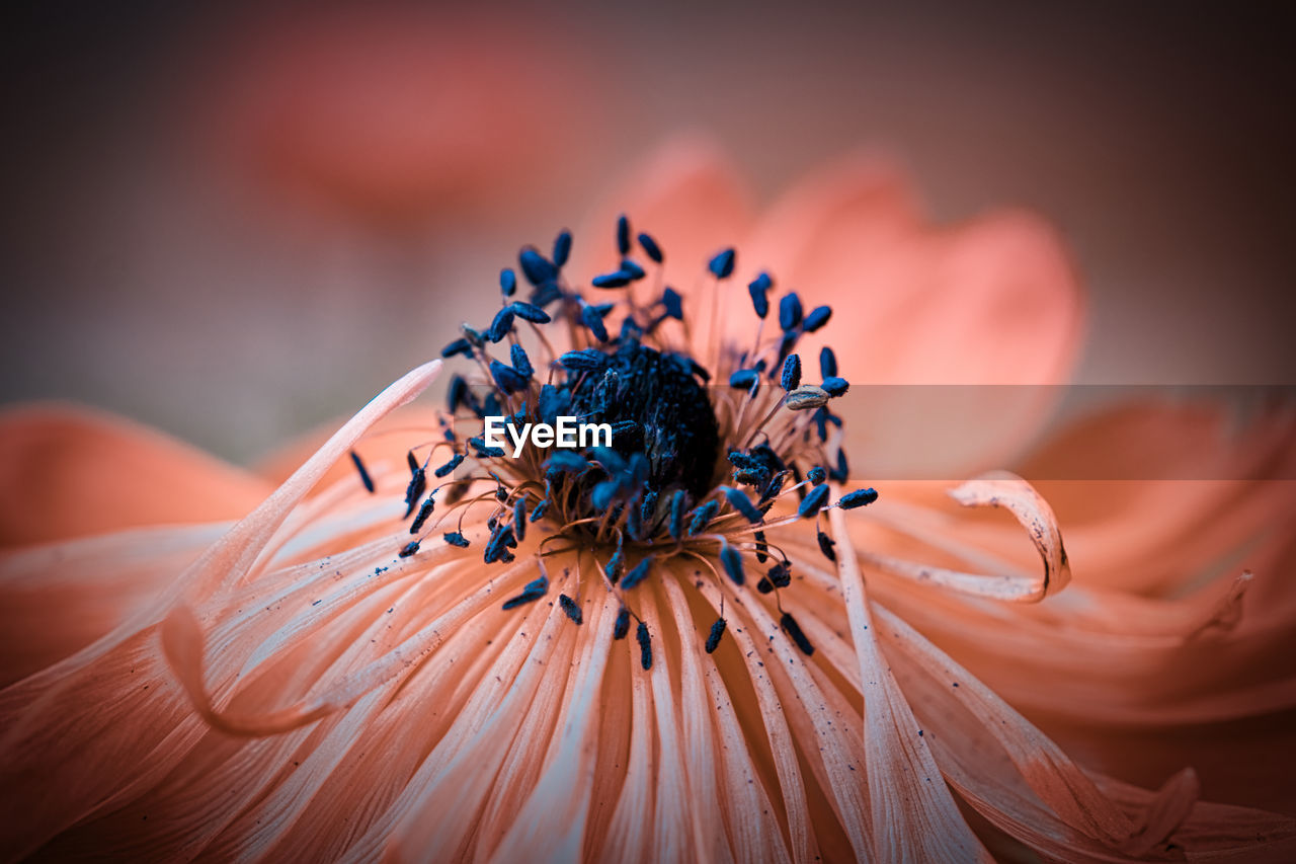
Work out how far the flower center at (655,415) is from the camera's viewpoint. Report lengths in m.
About 0.059 meters from the camera.
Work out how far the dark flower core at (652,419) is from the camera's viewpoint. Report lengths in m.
About 0.059 meters from the camera.
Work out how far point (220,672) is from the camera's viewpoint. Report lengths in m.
About 0.049 meters from the camera.
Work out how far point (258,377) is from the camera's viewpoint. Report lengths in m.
About 0.087 meters from the camera.
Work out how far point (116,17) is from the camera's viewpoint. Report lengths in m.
About 0.075 meters from the camera.
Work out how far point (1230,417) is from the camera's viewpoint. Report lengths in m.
About 0.077 meters from the camera.
